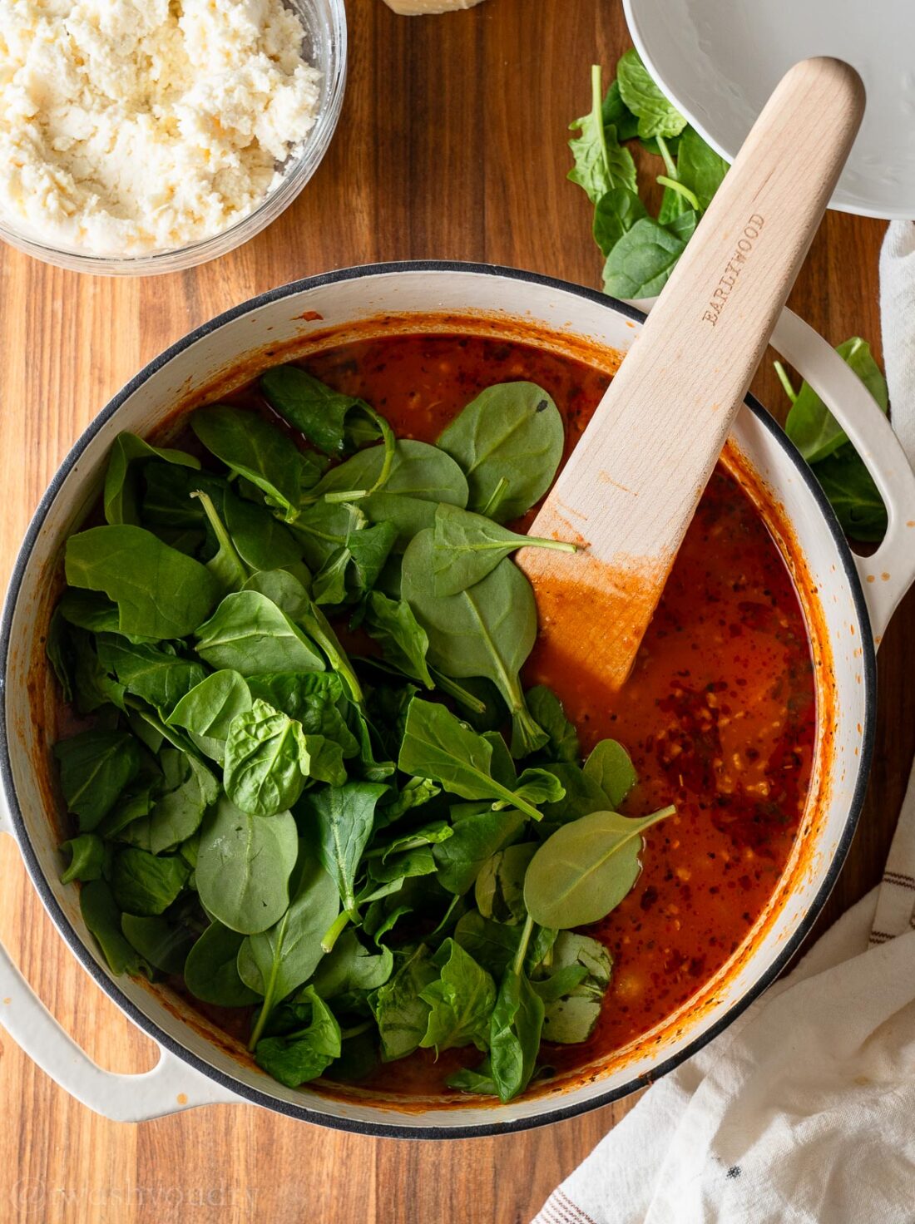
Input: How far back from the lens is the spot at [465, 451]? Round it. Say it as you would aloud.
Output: Sixty-four centimetres.
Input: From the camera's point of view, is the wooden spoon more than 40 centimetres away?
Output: Yes.
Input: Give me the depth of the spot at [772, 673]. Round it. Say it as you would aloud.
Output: Sixty-five centimetres.
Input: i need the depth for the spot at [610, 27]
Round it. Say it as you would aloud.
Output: Sixty-six centimetres.
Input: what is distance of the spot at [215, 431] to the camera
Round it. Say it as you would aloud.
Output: Sixty-three centimetres.
